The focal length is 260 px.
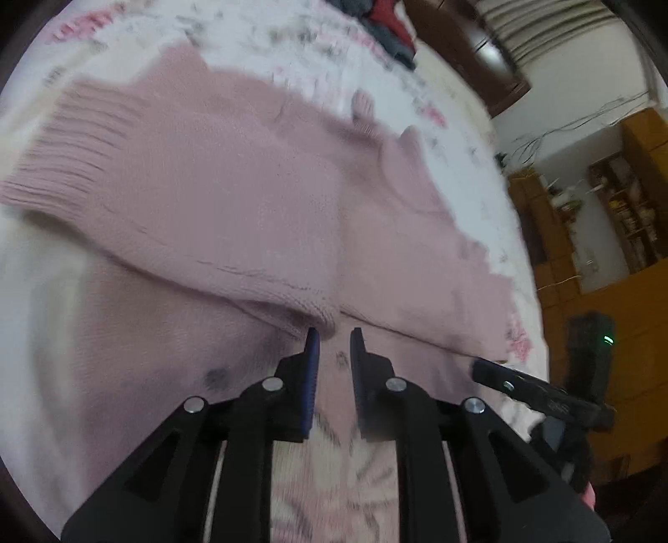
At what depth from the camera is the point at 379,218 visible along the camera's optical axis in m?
0.228

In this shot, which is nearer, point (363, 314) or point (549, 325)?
point (363, 314)

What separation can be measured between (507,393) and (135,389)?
0.257 m

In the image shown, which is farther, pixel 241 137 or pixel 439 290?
pixel 439 290

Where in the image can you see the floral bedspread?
[292,42]

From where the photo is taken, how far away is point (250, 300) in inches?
4.85

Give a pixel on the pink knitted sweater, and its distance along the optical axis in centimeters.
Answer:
(234,201), 13.1 centimeters

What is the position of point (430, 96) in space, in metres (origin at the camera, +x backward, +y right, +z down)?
(-0.572, 0.275, -0.516)

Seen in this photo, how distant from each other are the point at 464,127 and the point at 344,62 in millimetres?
611

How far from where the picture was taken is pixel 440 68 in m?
0.826

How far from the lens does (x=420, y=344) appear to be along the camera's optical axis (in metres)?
0.213

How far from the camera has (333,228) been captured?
0.168 m

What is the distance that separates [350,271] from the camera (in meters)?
0.183

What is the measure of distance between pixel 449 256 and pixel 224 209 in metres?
0.264

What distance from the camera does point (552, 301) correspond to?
1.245 m

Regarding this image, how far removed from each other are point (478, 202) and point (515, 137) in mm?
1739

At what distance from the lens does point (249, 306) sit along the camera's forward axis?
4.88 inches

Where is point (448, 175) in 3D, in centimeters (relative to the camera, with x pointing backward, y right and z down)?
(-41.4, 20.7, -18.3)

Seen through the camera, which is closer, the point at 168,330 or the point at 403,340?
the point at 168,330
